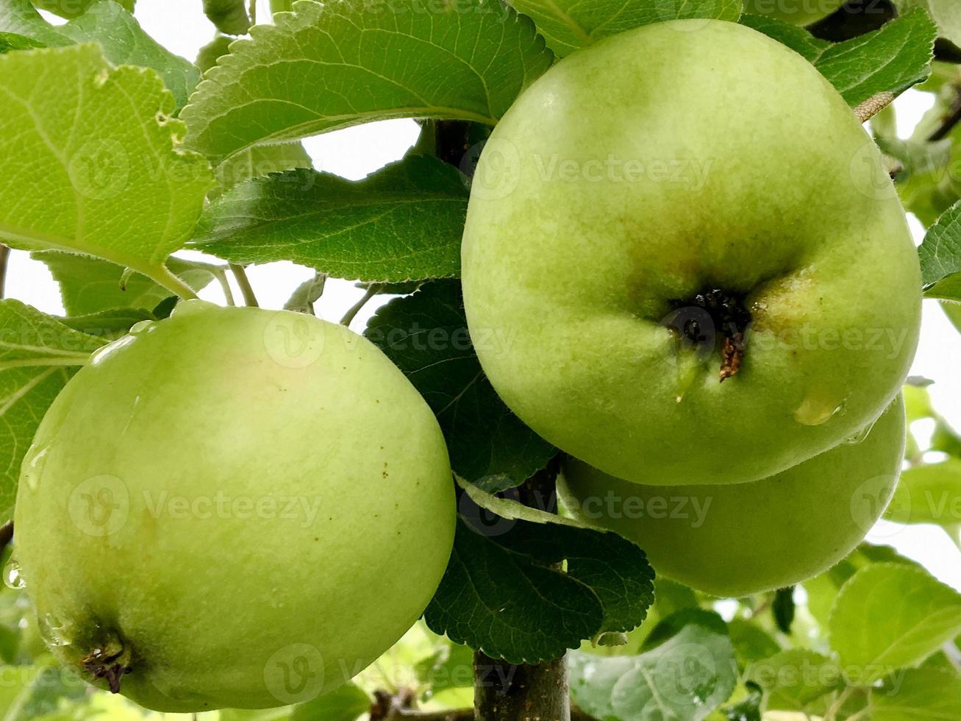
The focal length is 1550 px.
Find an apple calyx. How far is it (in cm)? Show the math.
Pixel: (711, 324)
Edges: (673, 300), (744, 353)
Size in pixels = sqrt((744 - 673)**2 + (353 - 300)**2) = 89 px
Physical size ~ 1.4 cm
Distance from the camera = focal length * physical size / size in pixels = 1550 * 1.4 / 89 = 24.4 cm
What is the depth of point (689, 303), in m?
0.25
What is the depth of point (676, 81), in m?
0.25
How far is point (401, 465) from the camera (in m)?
0.27
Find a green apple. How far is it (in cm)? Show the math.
Pixel: (688, 259)
Edges: (554, 66), (826, 447)
Size in pixels = sqrt((826 - 554)**2 + (447 - 66)**2) = 468 px
Physical size ~ 7.6 cm
Distance from the camera = focal length * physical size / size in pixels = 1550 * 7.6 / 468 = 25.2 cm
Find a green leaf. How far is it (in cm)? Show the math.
Pixel: (345, 221)
Edges: (199, 225), (464, 217)
Size in pixels = sqrt((464 - 199)**2 + (225 - 217)**2) = 265 px
Physical size ~ 5.2 cm
Distance from the camera = focal length * physical size / size in pixels = 1550 * 5.2 / 265 = 30.4 cm
